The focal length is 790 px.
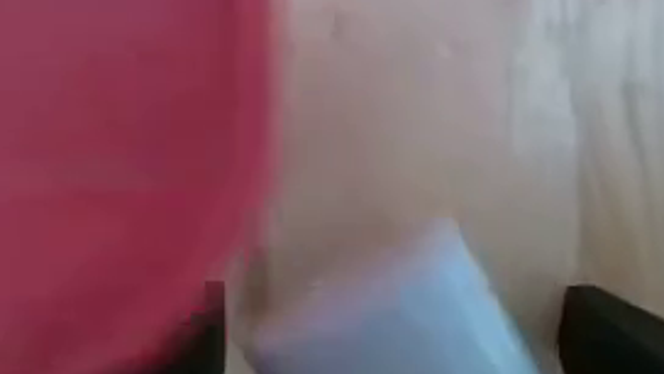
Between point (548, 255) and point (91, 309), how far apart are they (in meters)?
0.068

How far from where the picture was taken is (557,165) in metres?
0.113

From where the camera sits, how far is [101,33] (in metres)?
0.116

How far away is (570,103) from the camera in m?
0.112

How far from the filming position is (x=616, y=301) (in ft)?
0.322

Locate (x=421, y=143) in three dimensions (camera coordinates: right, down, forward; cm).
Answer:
(1.3, -0.6, 11.4)

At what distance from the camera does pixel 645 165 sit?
112mm

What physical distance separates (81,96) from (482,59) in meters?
0.059

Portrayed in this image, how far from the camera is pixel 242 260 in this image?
0.384 feet

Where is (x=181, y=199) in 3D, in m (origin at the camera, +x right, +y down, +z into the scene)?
(-0.022, 0.002, 0.117)

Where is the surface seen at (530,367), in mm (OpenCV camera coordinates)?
(23, 21, 91)

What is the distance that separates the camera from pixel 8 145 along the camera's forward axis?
4.64 inches

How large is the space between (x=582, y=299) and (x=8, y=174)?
84mm

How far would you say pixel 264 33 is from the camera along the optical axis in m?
0.115

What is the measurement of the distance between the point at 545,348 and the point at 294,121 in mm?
49

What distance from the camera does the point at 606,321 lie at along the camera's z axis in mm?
92

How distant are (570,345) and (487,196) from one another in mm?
24

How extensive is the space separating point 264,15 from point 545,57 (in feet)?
0.133
